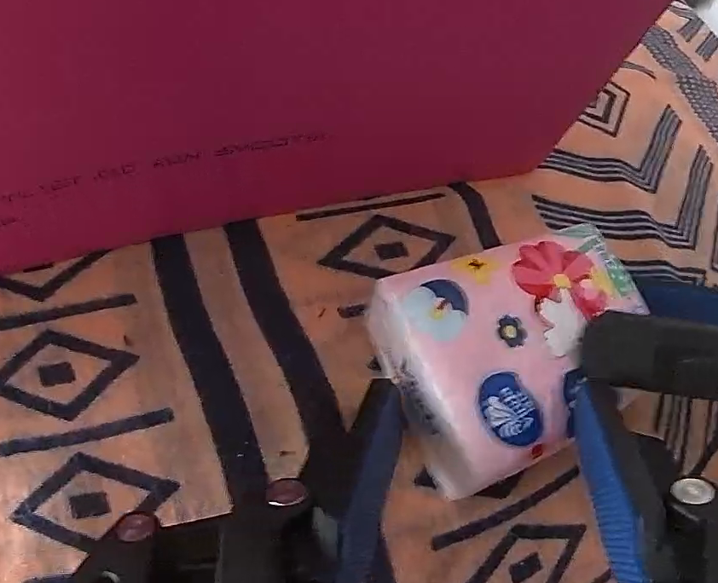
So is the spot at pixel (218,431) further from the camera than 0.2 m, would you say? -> no
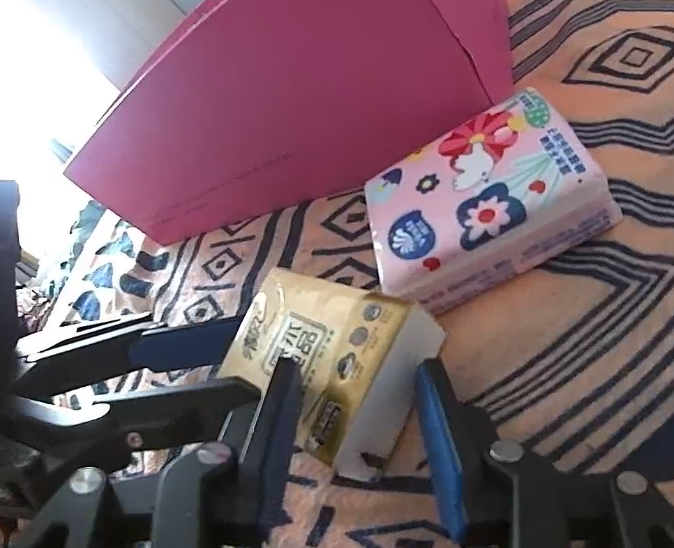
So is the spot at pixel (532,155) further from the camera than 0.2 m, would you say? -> no
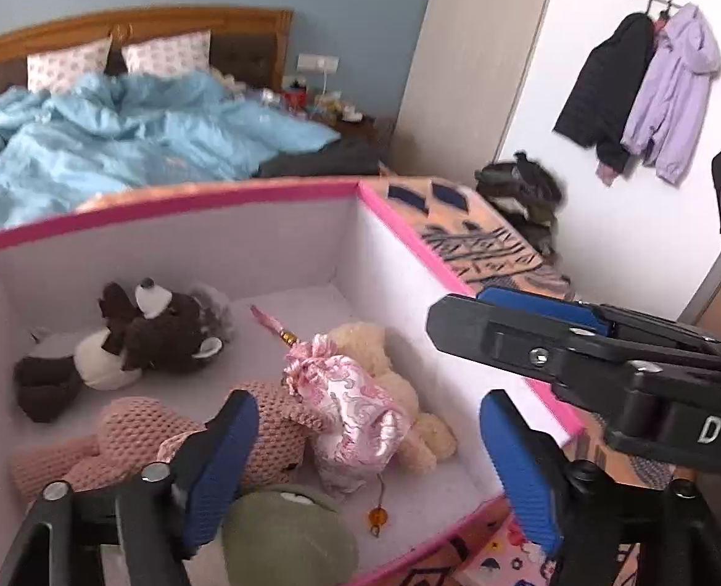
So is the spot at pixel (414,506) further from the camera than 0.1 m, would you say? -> yes
